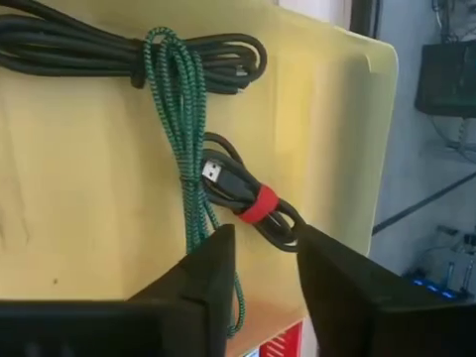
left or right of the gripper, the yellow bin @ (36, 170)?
Going by the photo, left.
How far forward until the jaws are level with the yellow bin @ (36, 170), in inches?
The yellow bin @ (36, 170): 2.0 in.
